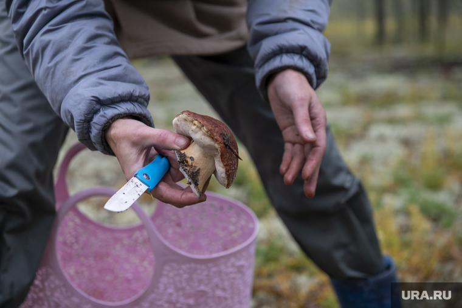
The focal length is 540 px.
the porcini mushroom near x=206, y=150 - width (mm): 93
measured depth of the folding knife near x=138, y=184 (mm): 575
distance from camera to the porcini mushroom near x=206, y=150 (mm): 599
